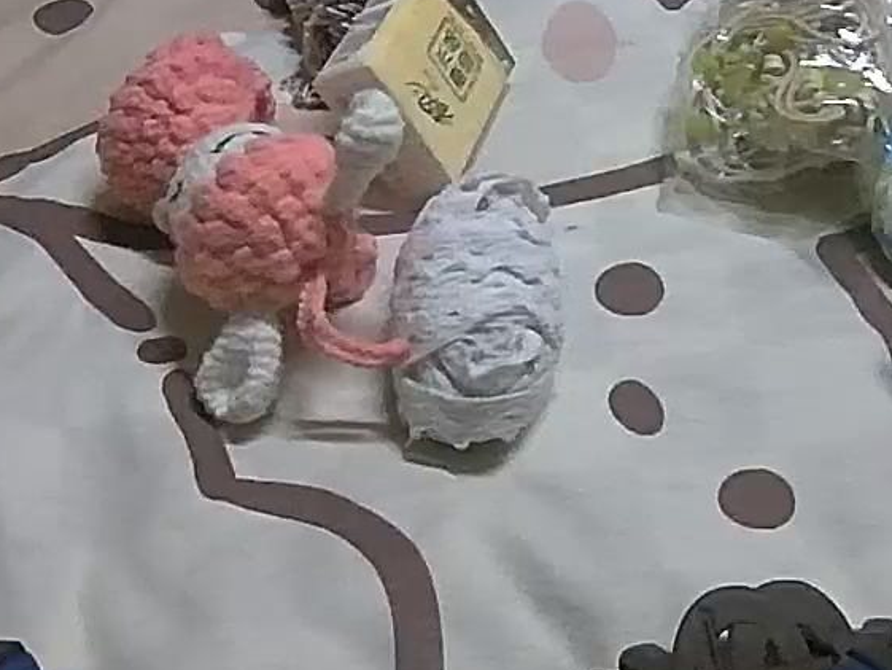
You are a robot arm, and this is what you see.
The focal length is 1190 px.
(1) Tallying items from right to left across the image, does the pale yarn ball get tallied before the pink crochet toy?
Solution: yes
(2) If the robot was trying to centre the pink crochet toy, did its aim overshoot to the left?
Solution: no
